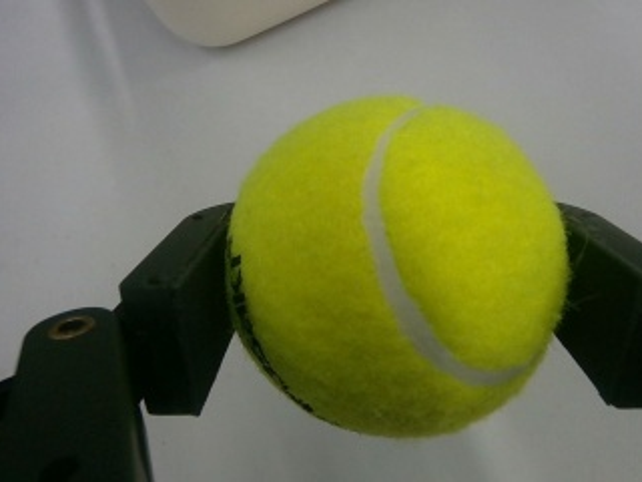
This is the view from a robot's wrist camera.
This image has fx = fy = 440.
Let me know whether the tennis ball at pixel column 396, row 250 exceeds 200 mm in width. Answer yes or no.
No.
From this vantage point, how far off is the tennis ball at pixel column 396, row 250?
2.6 in.
